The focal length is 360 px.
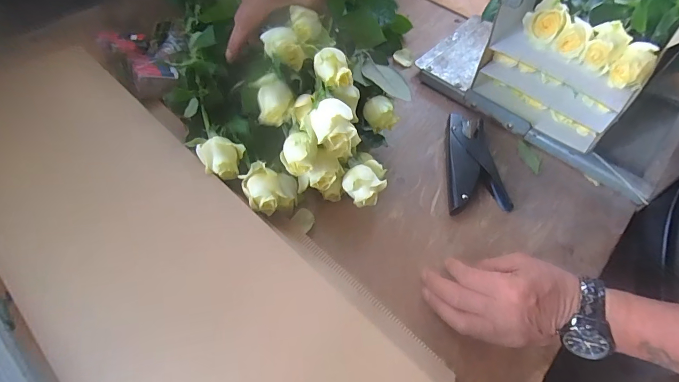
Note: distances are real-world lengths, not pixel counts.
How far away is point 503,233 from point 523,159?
0.129 m

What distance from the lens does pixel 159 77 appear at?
1.641 feet

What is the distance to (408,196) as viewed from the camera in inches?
18.40

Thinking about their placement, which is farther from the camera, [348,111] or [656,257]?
[656,257]

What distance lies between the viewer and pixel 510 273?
0.351 meters

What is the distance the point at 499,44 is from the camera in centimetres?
46.8

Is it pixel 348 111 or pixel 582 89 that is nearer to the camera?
pixel 348 111

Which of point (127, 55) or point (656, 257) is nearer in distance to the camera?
point (656, 257)

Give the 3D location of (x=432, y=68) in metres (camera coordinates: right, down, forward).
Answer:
(0.145, -0.192, 0.562)

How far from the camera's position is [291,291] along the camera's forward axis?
42.7cm

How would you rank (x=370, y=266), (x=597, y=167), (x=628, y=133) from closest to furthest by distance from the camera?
(x=370, y=266) → (x=597, y=167) → (x=628, y=133)

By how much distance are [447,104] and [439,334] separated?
13.35 inches

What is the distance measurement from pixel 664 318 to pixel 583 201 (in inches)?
7.35

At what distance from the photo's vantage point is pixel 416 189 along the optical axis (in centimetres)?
47.3

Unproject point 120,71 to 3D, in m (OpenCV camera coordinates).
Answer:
(-0.295, -0.162, 0.487)

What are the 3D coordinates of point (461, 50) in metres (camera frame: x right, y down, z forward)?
(0.200, -0.230, 0.592)

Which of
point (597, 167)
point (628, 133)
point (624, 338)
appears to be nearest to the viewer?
point (624, 338)

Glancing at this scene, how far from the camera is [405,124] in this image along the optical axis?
1.751 feet

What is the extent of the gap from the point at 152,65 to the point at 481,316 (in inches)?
20.31

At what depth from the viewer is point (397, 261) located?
41.6 cm

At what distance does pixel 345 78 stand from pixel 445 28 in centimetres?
38.0

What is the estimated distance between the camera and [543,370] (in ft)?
1.166

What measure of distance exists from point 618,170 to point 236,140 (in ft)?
1.580
